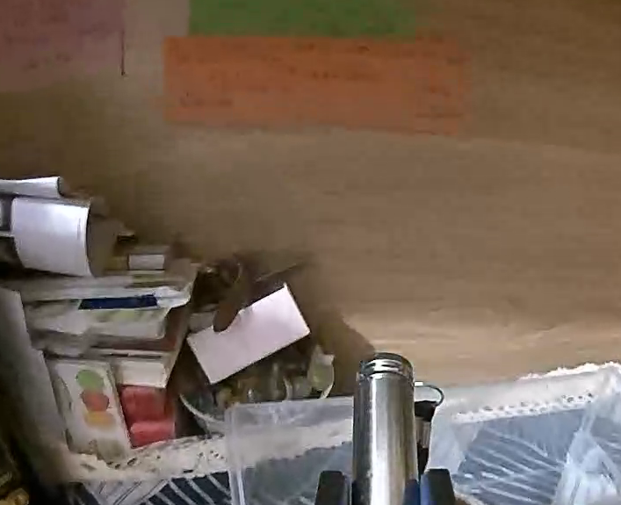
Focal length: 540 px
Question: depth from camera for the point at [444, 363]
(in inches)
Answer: 17.2 in.

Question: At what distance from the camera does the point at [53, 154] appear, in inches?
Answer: 13.4 in.

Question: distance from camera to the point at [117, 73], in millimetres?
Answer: 326 mm.

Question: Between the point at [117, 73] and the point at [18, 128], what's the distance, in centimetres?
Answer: 7.9 cm.

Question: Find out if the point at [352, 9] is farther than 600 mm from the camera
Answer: No.

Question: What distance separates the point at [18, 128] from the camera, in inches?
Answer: 13.0 in.

